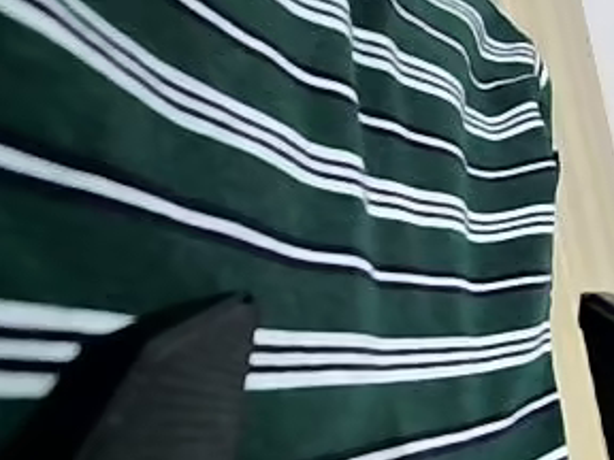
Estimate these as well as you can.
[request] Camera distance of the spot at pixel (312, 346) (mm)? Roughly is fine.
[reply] Around 149 millimetres
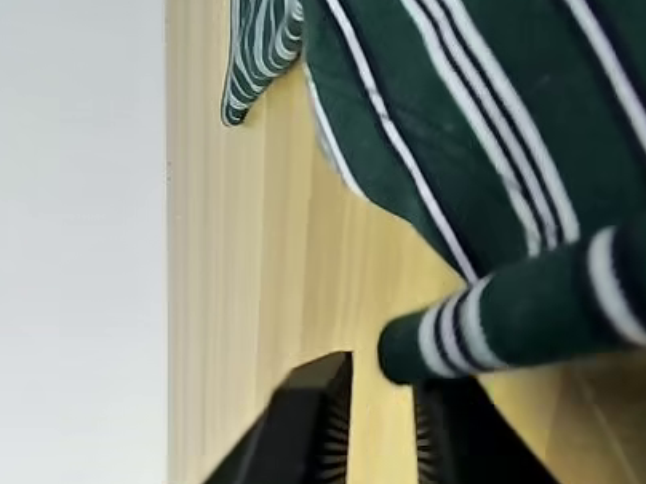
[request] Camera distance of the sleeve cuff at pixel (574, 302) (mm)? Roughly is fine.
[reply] Around 61 millimetres
